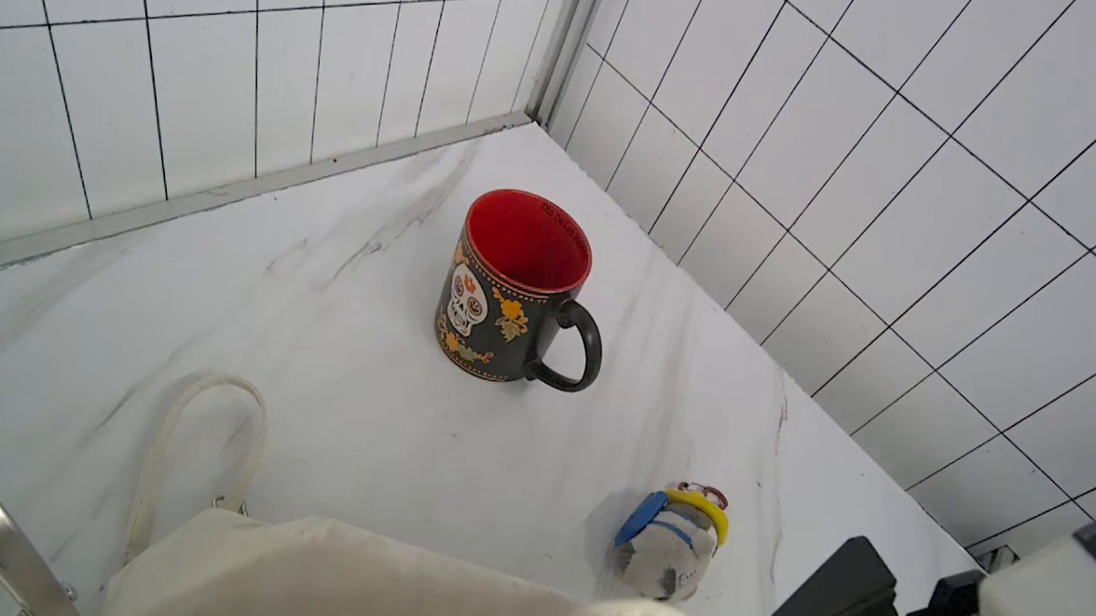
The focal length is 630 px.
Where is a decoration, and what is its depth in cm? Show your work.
Pixel: (672, 544)
Edge pixels: (632, 513), (710, 561)
Span in pixels = sqrt((710 - 632)^2 + (561 - 513)^2) = 92 px
Actual span ≈ 6.2 cm
Distance = focal length * actual span / span in pixels = 630 * 6.2 / 92 = 42.5 cm
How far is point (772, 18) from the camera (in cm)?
59.5
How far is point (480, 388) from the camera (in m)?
0.516
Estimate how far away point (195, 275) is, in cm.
46.9
